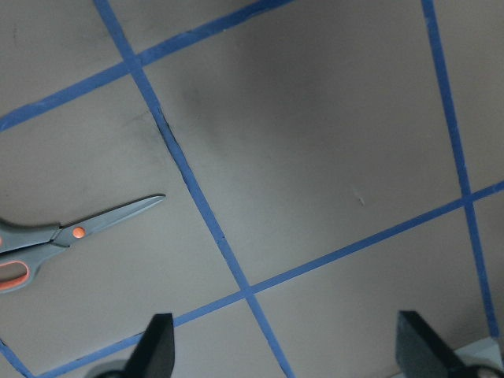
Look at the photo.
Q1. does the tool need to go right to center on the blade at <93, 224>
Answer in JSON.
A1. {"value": false}

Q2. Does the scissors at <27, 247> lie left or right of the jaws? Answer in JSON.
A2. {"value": "left"}

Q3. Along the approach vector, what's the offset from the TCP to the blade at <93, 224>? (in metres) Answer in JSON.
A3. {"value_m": 0.165}

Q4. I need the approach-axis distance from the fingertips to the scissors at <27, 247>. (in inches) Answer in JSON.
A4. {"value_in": 6.3}

